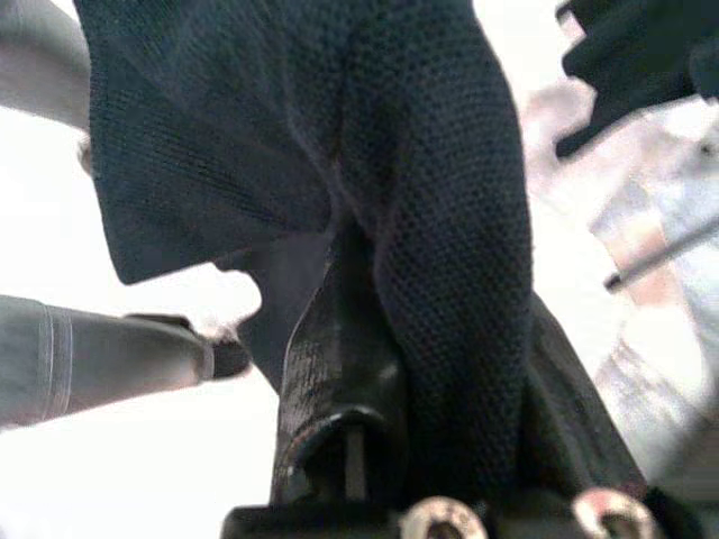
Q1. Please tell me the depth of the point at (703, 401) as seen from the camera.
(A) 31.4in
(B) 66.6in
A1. (A)

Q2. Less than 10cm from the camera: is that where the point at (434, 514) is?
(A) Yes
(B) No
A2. (A)

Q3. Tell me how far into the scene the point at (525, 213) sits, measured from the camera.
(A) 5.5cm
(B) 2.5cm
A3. (A)

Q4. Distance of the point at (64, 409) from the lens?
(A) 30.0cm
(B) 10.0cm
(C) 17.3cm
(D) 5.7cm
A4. (A)

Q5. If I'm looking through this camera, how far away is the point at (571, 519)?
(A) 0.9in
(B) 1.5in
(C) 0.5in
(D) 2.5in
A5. (D)

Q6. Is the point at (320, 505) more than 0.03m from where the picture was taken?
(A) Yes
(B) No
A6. (A)

